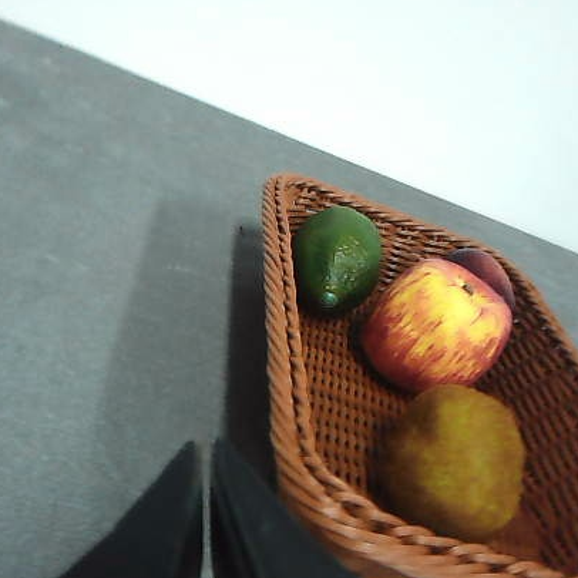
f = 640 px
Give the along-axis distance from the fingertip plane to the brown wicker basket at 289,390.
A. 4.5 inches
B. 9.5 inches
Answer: A
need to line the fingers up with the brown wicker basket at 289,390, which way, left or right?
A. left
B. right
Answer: B
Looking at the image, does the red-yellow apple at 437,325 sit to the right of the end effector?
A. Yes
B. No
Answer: A
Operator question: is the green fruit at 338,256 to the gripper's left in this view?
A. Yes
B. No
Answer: B
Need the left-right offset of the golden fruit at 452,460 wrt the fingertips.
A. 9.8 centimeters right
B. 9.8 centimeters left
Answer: A
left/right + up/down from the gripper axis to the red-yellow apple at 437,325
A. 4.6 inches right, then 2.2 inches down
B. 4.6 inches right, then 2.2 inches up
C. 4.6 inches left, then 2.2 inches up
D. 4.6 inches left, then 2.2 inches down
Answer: A
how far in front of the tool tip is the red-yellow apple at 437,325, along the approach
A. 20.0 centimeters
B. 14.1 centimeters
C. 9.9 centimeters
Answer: A
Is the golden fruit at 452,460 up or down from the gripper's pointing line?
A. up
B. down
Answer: B
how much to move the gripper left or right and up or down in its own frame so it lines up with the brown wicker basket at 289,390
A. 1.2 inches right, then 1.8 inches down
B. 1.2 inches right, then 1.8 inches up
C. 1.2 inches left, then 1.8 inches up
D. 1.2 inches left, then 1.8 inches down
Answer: A
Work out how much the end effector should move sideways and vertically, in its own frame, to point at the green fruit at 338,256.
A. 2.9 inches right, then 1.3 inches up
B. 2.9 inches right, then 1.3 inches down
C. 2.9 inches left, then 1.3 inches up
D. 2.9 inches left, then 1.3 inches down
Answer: B
